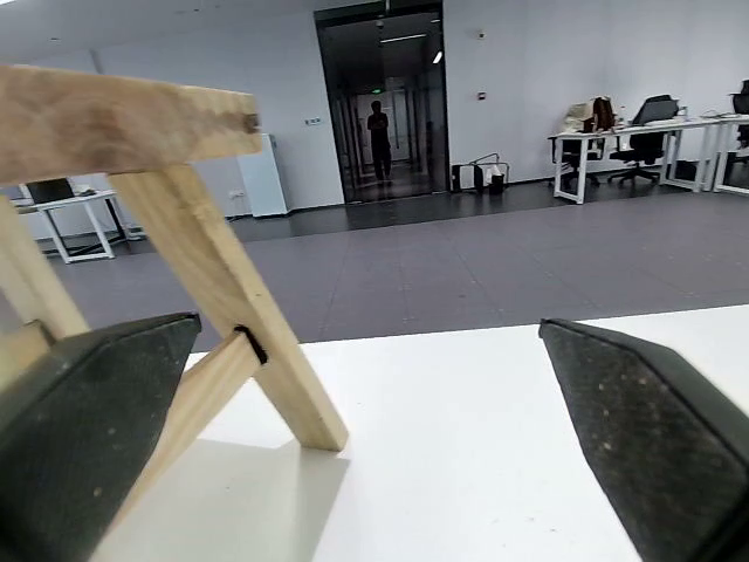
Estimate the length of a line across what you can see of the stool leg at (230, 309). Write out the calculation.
True size ≈ 4.0 cm
Endpoints: (212, 323), (265, 285)
Size in pixels = √((265 - 212)² + (323 - 285)²) = 65 px
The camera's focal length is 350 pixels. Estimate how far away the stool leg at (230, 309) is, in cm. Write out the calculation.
Depth = focal length · true size / size in pixels = 350 · 4.0 / 65 = 21.5 cm
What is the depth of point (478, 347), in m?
0.361
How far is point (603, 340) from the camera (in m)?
0.072
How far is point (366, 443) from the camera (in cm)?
26.2
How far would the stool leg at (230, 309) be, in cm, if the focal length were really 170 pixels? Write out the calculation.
Depth = focal length · true size / size in pixels = 170 · 4.0 / 65 = 10.5 cm
